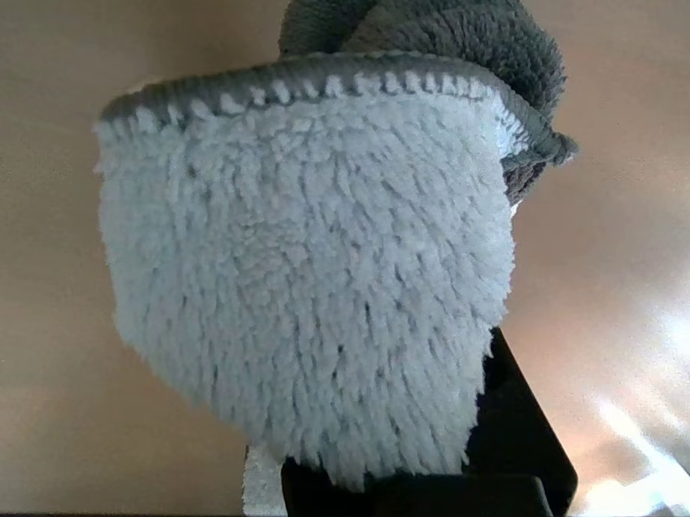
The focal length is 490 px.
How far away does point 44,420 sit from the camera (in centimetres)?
27.4

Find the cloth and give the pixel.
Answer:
(307, 274)

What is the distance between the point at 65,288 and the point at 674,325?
55.6 centimetres

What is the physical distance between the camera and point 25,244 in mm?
213

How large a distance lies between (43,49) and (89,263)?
95 mm

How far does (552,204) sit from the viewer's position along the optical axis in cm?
32.8

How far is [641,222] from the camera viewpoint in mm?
378

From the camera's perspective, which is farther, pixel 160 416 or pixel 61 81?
pixel 160 416

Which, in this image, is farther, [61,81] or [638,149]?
[638,149]

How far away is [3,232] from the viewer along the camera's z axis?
207mm

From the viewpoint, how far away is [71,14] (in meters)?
0.172

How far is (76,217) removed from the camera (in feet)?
0.708

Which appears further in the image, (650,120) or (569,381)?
(569,381)

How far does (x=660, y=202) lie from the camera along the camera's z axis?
0.372m

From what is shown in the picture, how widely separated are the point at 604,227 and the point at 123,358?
1.120 ft

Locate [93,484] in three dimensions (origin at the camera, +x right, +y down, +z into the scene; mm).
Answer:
(-164, 148, 319)

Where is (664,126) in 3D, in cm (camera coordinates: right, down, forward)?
(21.8, -9.0, 32.5)

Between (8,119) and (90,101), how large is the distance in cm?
2.9
